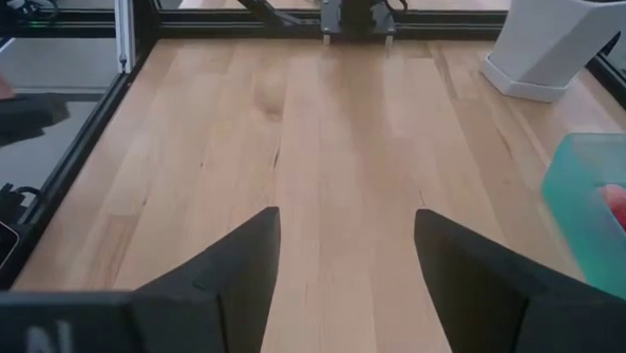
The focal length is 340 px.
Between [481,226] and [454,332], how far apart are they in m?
0.304

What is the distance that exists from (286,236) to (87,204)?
0.221 m

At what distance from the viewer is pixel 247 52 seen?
1.882ft

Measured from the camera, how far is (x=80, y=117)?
460mm

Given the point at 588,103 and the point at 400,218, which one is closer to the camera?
the point at 400,218

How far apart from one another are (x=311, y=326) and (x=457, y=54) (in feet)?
1.638

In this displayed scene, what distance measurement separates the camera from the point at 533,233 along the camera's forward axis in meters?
0.346

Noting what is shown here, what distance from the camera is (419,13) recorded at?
2.035 feet

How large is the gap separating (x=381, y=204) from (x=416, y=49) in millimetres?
341

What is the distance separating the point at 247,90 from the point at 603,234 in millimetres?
445

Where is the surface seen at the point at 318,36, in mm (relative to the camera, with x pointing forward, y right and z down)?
(602, 9, -246)

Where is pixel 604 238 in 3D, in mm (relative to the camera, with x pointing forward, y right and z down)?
(291, 253, 54)

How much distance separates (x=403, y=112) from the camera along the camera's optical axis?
1.546 ft

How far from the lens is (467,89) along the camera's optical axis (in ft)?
1.660

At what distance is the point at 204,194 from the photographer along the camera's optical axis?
37.8 cm

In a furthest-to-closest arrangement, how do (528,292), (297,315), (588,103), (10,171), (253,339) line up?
(588,103)
(10,171)
(297,315)
(253,339)
(528,292)

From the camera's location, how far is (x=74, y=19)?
1.998ft

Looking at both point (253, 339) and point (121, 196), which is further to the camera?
point (121, 196)

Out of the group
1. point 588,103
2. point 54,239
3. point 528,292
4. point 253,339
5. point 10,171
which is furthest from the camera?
point 588,103

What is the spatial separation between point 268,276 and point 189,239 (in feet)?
0.889

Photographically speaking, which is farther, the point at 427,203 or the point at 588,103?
the point at 588,103

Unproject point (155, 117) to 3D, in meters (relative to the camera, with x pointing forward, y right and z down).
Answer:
(0.465, -0.213, -0.080)

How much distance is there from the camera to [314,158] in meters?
0.415
